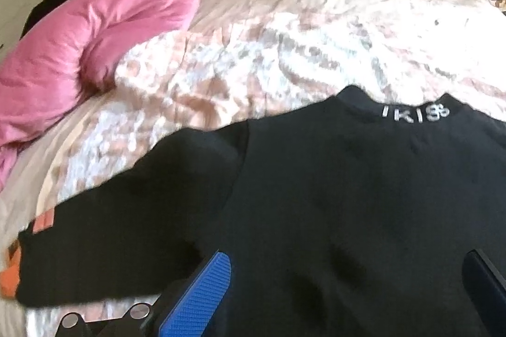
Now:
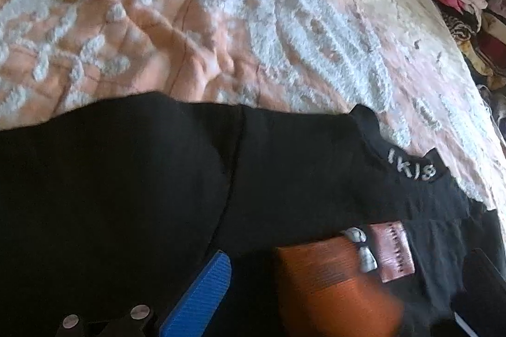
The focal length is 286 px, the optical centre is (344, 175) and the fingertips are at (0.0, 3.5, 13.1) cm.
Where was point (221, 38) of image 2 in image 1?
[237, 89]
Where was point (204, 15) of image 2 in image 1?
[222, 81]
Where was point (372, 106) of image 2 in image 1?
[376, 84]
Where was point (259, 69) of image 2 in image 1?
[266, 97]
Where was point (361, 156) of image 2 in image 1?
[351, 119]
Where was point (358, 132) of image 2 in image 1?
[342, 105]
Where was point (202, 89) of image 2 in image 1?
[225, 121]
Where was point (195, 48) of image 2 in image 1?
[216, 101]
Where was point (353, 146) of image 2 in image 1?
[340, 115]
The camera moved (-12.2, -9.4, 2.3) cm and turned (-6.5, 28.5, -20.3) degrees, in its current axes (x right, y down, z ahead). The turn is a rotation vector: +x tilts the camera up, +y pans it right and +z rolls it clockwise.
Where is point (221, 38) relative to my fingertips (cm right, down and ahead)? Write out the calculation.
In image 1: (237, 89)
Lens distortion: large, but it has little effect on this depth
Without the rotation = (237, 89) rotated by (6.5, -28.5, 20.3) degrees = (75, -69)
Shift in x = 75 − 221 = -146 px
Pixels from centre = 75 − 344 = -269 px
Depth = (focal length × move right − pixels from centre × move ahead) / shift = (286 × (-12.2) − (-269) × 2.3) / (-146) = (-3489.2 − (-618.7)) / (-146) = -2870.5 / (-146) = 19.7 cm
Right of the camera ≈ -9.9 cm
Down from the camera ≈ -11.1 cm
From the fingertips = (right, down, depth) − fingertips = (-9.9, -11.1, 19.7) − (0.0, 3.5, 13.1) = (-9.9, -14.6, 6.6) cm
Between the fingers? no
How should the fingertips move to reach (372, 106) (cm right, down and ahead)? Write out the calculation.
In image 1: (376, 84)
Lens distortion: small
Without the rotation = (376, 84) rotated by (6.5, -28.5, 20.3) degrees = (269, 34)
Shift in x = 269 − 372 = -103 px
Pixels from centre = 269 − 344 = -75 px
Depth = (focal length × move right − pixels from centre × move ahead) / shift = (286 × (-12.2) − (-75) × 2.3) / (-103) = (-3489.2 − (-172.5)) / (-103) = -3316.7 / (-103) = 32.2 cm
Right of the camera ≈ 3.3 cm
Down from the camera ≈ -8.0 cm
From the fingertips = (right, down, depth) − fingertips = (3.3, -8.0, 32.2) − (0.0, 3.5, 13.1) = (3.3, -11.5, 19.1) cm
Between the fingers? no
